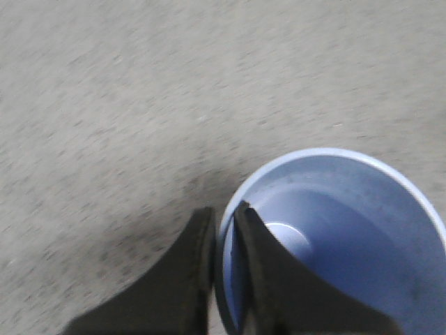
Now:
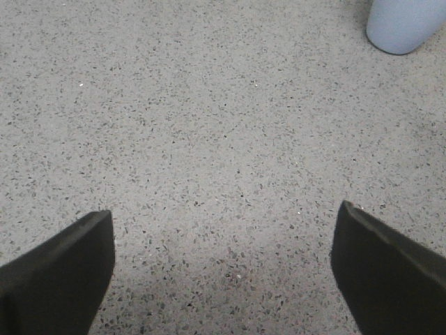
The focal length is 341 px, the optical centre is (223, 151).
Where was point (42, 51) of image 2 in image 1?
out of view
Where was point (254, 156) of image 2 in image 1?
out of view
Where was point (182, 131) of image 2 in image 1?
out of view
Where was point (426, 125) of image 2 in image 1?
out of view
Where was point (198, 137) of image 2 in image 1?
out of view
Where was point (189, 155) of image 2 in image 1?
out of view
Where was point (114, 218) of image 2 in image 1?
out of view
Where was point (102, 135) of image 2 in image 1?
out of view
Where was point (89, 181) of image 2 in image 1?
out of view
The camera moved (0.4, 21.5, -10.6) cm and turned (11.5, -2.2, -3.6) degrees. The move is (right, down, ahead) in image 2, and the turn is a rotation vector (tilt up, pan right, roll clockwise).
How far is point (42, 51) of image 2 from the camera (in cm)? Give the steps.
Same point in image 1: out of view, so can't triangulate
Depth by eye ≈ 30.1 cm
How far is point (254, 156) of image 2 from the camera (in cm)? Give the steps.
Same point in image 1: out of view, so can't triangulate
Depth by eye ≈ 26.8 cm
